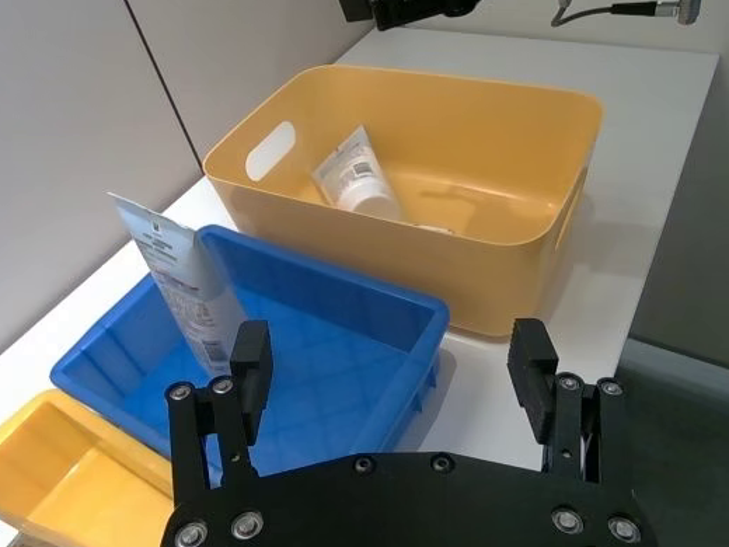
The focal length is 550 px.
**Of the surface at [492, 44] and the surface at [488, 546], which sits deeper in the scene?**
The surface at [492, 44].

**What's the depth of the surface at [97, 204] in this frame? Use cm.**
Around 55.7 cm.

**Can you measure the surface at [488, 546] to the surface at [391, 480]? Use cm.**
Around 2.4 cm.

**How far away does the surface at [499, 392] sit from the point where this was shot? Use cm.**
Around 40.1 cm.

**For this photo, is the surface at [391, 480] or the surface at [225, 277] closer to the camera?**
The surface at [391, 480].

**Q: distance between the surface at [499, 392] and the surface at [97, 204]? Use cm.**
Around 42.9 cm.

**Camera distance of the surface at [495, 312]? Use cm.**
Around 39.9 cm.

